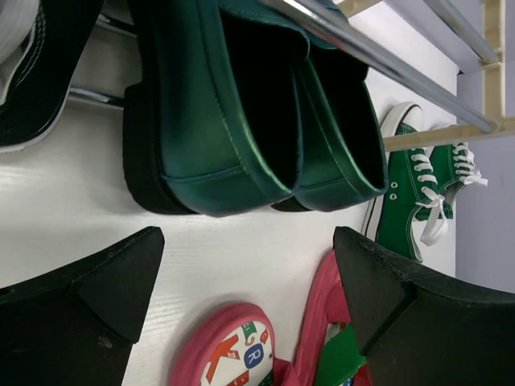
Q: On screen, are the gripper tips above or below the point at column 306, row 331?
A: above
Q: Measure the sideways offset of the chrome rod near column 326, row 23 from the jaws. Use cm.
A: 3.1 centimetres to the right
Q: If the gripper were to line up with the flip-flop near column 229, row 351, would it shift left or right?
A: left
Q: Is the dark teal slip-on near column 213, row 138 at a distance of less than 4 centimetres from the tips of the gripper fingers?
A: no
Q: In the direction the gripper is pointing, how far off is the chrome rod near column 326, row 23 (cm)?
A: 4.4 centimetres
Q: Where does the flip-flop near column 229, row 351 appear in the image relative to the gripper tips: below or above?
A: below
